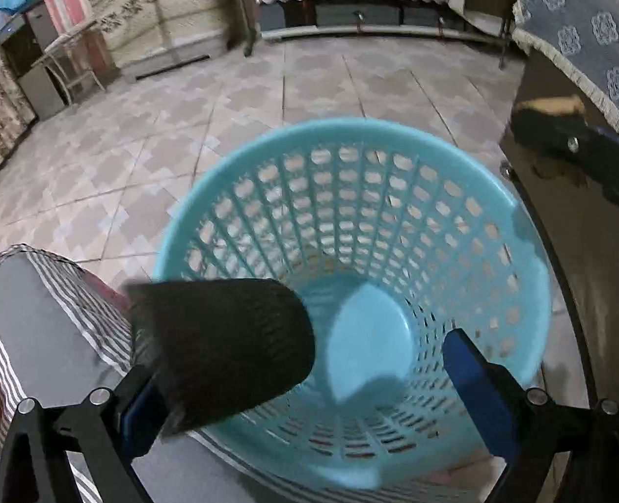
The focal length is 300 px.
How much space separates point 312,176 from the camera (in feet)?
0.843

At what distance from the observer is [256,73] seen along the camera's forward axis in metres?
1.283

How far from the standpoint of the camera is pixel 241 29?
1.539 m

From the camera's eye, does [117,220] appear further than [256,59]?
No

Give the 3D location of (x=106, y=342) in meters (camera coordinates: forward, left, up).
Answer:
(0.189, 0.158, -0.071)

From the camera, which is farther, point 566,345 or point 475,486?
point 566,345

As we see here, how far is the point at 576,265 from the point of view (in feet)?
1.772

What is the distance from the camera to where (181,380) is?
0.271 ft

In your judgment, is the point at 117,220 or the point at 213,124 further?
the point at 213,124

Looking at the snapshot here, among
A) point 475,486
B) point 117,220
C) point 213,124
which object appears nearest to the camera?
point 475,486

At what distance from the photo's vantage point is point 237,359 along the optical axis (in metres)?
0.100

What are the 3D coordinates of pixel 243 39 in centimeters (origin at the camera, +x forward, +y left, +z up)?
(158.2, 43.6, 136.8)

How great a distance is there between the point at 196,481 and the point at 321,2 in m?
1.923

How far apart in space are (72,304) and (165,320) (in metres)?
0.203

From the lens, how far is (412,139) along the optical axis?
0.214 m

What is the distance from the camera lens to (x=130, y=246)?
81.4 cm

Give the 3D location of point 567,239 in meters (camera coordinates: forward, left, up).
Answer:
(0.564, -0.655, 0.028)

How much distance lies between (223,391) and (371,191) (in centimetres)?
22.3

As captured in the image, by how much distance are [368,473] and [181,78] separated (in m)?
1.823

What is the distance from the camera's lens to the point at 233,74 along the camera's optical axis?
1.313 meters

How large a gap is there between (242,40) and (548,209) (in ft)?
6.255

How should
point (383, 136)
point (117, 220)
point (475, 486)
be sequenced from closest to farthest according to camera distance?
point (383, 136) → point (475, 486) → point (117, 220)

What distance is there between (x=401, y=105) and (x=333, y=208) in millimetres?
979
